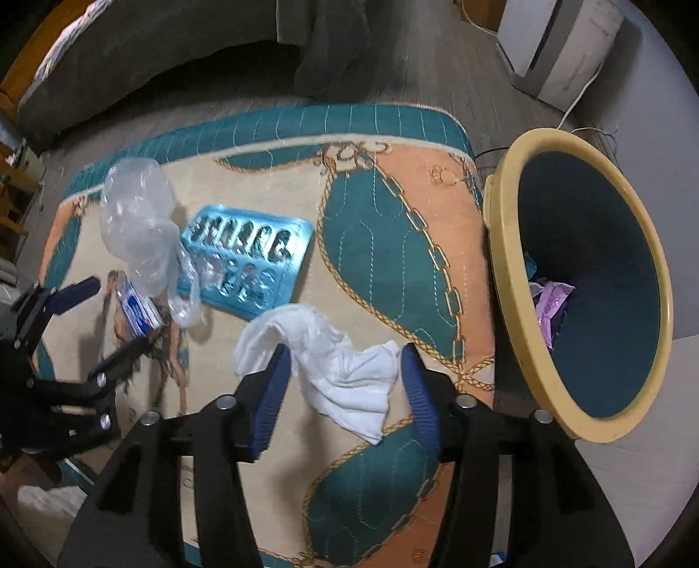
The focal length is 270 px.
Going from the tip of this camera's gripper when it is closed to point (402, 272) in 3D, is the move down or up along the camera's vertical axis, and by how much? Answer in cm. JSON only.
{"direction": "up", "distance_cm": 4.5}

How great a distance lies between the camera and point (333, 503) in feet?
0.413

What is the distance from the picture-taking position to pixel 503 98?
510mm

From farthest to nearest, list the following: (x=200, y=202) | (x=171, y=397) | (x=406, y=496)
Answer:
1. (x=200, y=202)
2. (x=171, y=397)
3. (x=406, y=496)

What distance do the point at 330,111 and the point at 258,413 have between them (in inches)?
8.61

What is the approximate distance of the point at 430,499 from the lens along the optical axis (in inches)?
4.95

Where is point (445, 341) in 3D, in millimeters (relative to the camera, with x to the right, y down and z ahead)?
(59, 33, 150)

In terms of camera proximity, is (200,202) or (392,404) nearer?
(392,404)

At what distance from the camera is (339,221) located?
0.170 meters

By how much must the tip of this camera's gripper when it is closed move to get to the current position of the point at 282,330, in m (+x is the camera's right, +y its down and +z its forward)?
(-0.035, -0.013, 0.012)

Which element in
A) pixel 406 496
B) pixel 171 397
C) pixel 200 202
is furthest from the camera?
pixel 200 202

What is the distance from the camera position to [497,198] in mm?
150

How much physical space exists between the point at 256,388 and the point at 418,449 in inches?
4.30

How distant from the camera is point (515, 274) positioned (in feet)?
0.453

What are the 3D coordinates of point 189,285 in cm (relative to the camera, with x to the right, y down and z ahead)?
(-10.9, -0.1, 16.5)

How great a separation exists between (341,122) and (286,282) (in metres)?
0.134

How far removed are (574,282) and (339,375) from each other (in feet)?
1.025

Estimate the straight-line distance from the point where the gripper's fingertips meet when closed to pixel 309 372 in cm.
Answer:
2.6

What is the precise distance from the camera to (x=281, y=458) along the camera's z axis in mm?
137

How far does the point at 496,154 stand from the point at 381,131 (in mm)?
435

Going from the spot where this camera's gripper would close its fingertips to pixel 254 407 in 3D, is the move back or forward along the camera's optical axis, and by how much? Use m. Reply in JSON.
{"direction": "back", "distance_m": 0.055}

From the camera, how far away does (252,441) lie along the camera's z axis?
6.2cm

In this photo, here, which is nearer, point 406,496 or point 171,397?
point 406,496

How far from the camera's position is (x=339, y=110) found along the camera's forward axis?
0.190 metres

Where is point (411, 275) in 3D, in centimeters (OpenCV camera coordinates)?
(4.0, -0.7, 15.9)

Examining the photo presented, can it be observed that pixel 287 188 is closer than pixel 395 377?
No

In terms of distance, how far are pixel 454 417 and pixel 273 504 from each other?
143 millimetres
